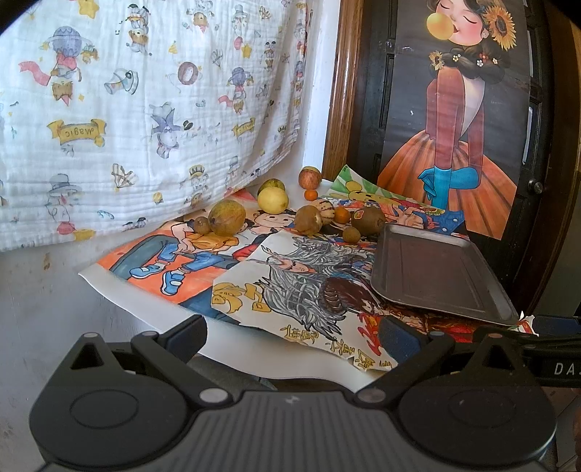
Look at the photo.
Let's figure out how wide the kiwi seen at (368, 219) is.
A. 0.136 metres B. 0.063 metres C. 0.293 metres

B.

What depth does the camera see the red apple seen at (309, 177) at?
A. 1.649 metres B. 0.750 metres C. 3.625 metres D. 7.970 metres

B.

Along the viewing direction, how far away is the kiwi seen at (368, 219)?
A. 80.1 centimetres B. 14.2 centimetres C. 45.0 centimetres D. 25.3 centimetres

C.

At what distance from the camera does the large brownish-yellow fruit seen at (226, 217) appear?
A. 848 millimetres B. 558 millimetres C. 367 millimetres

C.

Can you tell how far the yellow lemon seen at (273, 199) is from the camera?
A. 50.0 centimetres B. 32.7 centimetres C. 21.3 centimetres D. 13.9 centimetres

A.

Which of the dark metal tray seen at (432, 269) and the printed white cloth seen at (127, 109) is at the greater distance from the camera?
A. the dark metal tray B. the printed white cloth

A.

